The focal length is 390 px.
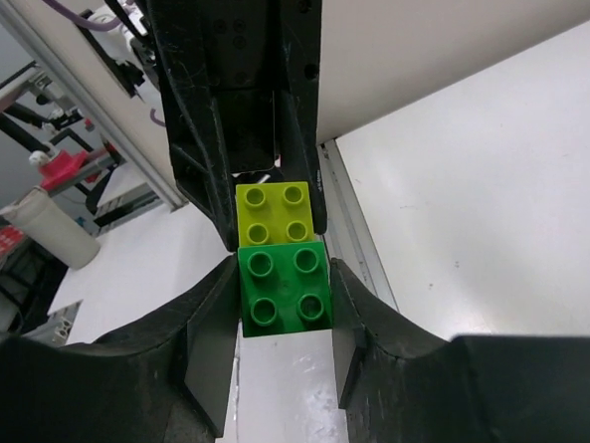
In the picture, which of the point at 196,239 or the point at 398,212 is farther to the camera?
the point at 196,239

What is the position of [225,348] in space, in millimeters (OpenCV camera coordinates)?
(-20, 36, 111)

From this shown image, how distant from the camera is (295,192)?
0.551ft

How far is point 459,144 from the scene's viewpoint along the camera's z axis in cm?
59.0

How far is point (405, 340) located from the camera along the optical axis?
2.85 inches

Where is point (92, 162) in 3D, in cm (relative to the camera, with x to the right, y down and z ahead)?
(-68.4, -19.8, 131.5)

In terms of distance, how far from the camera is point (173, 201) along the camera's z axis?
845mm

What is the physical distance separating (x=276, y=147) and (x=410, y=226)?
0.342m

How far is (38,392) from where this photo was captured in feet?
0.126

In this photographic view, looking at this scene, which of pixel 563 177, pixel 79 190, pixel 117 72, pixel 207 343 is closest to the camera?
pixel 207 343

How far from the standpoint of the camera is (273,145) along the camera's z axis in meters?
0.234

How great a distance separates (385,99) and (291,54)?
65.1 centimetres

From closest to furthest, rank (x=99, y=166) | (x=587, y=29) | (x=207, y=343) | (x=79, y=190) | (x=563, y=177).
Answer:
(x=207, y=343), (x=563, y=177), (x=587, y=29), (x=99, y=166), (x=79, y=190)

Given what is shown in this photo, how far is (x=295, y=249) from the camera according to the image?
0.473ft

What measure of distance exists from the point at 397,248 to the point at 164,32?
40.6 cm

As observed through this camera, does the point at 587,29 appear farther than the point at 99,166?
No

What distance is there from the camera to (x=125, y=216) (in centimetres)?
96.4

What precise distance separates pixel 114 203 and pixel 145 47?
79.3cm

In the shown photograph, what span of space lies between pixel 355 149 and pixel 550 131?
30.6 centimetres

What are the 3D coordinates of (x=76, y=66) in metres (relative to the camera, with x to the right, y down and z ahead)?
(-0.351, -0.249, 0.621)

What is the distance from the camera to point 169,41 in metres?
0.176

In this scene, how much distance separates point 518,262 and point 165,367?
44.5 cm
